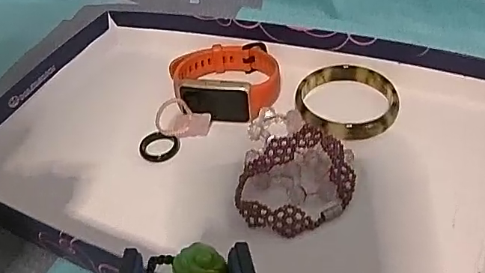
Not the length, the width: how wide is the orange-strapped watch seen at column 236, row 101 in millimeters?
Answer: 61
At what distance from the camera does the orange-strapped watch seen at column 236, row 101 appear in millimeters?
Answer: 254
